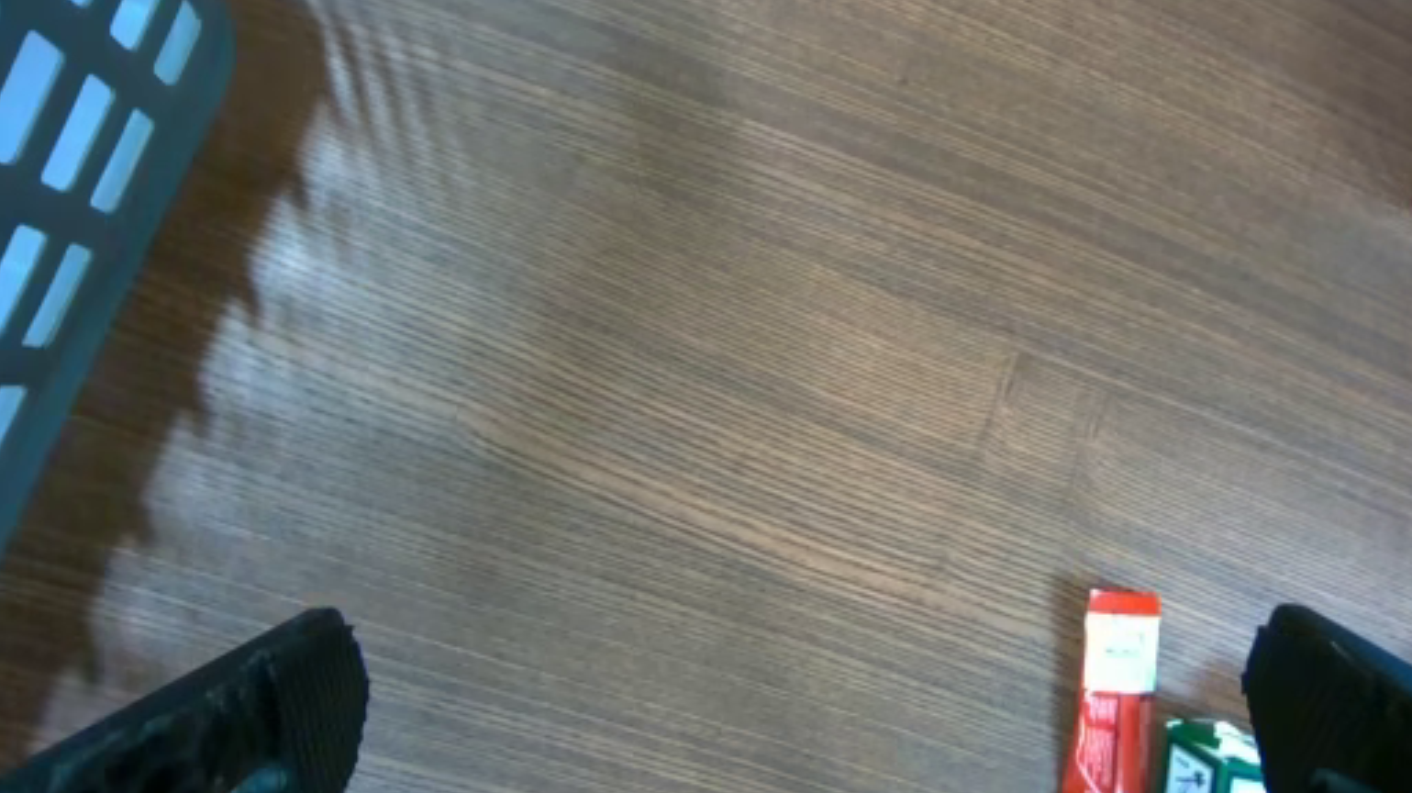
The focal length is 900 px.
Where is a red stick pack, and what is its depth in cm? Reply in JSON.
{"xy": [1113, 736], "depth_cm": 29.9}
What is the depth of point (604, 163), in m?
0.30
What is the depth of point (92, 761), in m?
0.06
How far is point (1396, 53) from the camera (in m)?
0.36
